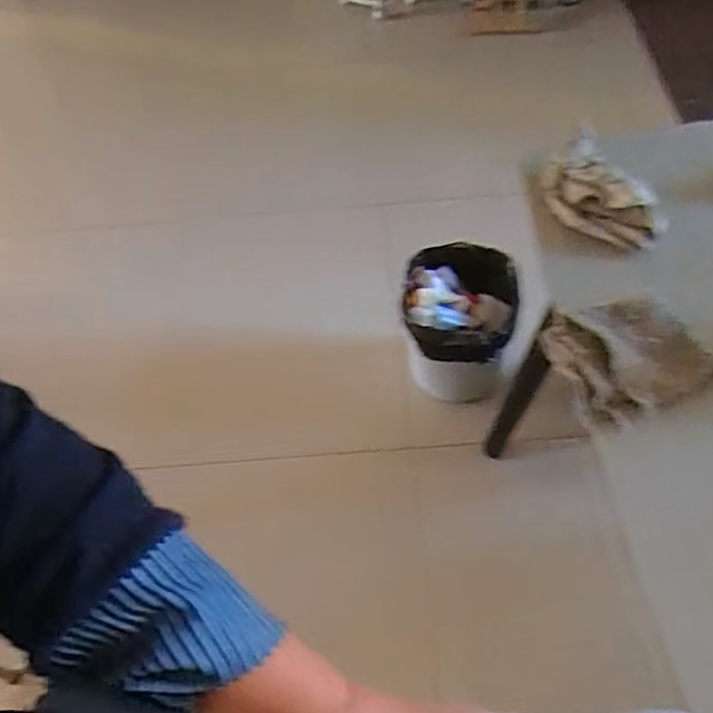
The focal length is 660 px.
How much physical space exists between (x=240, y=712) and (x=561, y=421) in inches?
43.14

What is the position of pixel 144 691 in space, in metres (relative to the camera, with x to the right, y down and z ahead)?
(-0.091, 0.144, 0.283)

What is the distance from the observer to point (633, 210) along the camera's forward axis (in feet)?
2.268

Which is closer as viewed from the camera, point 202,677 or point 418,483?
point 202,677

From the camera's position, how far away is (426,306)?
1.251 metres

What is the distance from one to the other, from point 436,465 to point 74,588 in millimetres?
1105

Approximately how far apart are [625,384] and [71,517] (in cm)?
45.3

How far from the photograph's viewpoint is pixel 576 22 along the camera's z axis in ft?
7.718

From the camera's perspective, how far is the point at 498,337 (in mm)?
1217

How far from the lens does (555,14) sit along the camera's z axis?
238.3cm

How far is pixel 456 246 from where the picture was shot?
51.89 inches

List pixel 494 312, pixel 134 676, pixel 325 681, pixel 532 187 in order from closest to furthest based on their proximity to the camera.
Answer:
pixel 134 676, pixel 325 681, pixel 532 187, pixel 494 312

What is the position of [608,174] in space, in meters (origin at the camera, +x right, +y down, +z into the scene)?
(0.261, -0.189, 0.679)

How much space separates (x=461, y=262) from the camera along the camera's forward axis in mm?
1328

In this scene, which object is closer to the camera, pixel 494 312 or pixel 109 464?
pixel 109 464

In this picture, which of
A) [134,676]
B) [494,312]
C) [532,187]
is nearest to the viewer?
[134,676]

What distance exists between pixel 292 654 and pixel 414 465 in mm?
1060

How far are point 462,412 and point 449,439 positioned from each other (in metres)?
0.080

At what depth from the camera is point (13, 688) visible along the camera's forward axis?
40.92 inches

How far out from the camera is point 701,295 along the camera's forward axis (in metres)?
0.697

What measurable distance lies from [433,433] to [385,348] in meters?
0.240

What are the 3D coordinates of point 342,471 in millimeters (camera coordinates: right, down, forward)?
(-29, 238, 1362)
